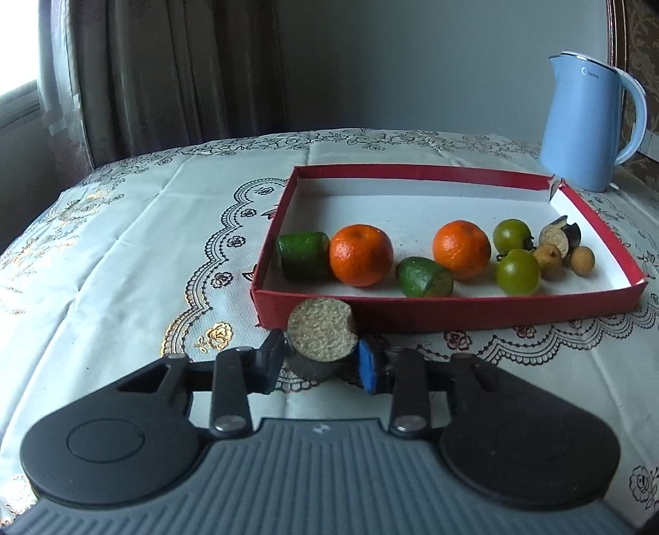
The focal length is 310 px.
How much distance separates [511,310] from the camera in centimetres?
15.6

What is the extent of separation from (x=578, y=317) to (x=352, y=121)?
1118 mm

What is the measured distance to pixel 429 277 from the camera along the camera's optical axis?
173 millimetres

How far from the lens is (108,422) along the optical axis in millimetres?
52

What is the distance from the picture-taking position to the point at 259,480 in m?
0.044

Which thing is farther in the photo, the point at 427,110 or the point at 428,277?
the point at 427,110

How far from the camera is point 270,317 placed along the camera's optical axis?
176 millimetres

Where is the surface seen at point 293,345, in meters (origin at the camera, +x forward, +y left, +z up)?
(0.132, 0.012, -0.037)

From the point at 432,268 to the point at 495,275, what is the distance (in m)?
0.075

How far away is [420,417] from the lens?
62 mm

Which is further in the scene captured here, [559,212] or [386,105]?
[386,105]

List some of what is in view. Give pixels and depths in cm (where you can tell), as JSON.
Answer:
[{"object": "tablecloth", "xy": [123, 246], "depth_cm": 26.8}, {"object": "blue kettle", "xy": [584, 123]}, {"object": "red tray", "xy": [453, 315], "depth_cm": 16.1}]

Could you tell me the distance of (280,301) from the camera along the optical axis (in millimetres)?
164

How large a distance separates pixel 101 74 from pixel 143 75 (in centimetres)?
11.7

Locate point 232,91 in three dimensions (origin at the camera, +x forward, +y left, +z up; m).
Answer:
(0.957, 0.322, 0.613)

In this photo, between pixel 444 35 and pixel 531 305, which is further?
pixel 444 35

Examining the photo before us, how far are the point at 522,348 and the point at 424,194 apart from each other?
19.6 centimetres

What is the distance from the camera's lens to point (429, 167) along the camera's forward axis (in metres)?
0.297
